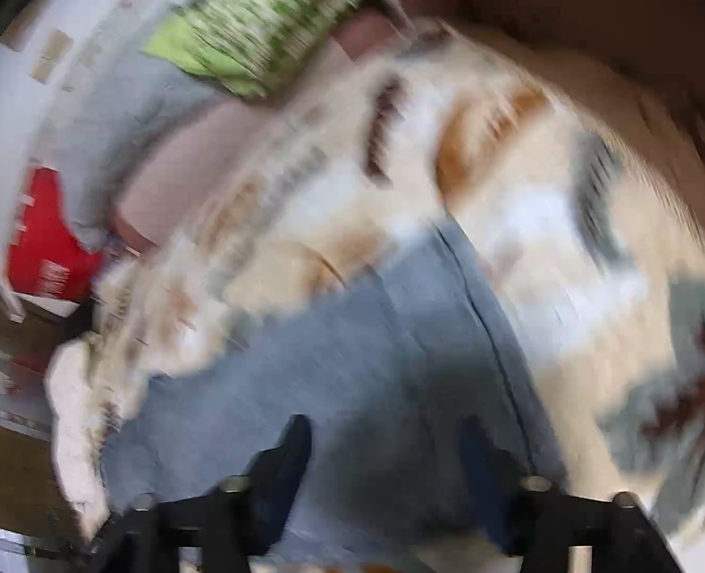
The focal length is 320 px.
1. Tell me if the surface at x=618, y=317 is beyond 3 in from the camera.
yes
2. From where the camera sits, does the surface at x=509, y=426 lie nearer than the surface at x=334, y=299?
yes
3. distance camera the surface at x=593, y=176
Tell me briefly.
The depth of the surface at x=593, y=176 is 6.6 in.
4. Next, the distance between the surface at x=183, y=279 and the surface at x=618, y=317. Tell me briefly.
Taking depth into account, the surface at x=183, y=279 and the surface at x=618, y=317 are 20.8 in apart.
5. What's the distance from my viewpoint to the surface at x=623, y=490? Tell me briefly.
The surface at x=623, y=490 is at a depth of 3.5 in.
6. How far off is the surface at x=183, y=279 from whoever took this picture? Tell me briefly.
In this image, the depth of the surface at x=183, y=279 is roughly 18.3 in.
